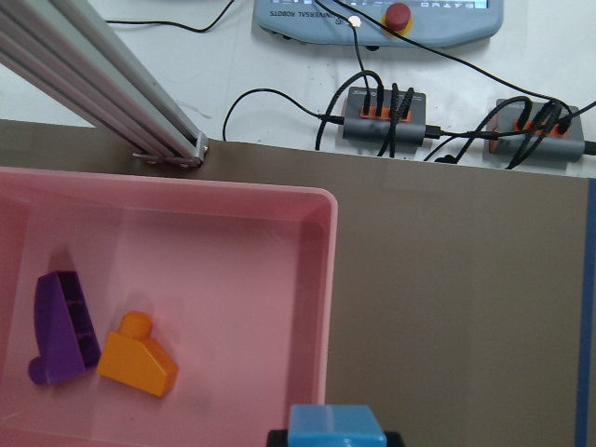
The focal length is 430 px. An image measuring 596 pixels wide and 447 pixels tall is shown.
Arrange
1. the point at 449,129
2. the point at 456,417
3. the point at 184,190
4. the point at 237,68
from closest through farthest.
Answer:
the point at 184,190, the point at 456,417, the point at 449,129, the point at 237,68

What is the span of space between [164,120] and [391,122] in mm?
222

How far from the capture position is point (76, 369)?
38.0 centimetres

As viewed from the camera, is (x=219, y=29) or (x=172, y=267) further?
(x=219, y=29)

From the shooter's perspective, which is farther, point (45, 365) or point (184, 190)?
point (45, 365)

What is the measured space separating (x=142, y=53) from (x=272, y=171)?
0.966 feet

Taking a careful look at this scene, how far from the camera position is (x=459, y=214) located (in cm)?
40.4

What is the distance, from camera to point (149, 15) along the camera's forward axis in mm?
581

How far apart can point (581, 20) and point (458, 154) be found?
238 millimetres

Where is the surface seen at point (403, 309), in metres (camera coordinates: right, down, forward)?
(0.096, 0.080, 0.395)

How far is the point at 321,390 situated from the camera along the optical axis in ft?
0.958

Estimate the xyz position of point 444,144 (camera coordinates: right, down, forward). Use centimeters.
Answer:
(17.2, -9.2, 51.0)

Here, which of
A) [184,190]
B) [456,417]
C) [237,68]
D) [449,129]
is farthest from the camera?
[237,68]

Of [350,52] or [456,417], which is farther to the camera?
[350,52]

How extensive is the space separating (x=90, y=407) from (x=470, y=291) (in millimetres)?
369

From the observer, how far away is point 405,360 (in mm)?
388

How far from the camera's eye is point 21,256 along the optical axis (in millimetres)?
430

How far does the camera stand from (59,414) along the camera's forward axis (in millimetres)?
405

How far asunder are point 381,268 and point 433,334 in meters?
0.075

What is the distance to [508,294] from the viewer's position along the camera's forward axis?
1.279ft

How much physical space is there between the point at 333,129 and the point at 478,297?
0.259 metres

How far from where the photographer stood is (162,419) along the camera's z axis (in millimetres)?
396

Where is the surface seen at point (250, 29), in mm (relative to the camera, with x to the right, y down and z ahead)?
(-63, -254, 567)
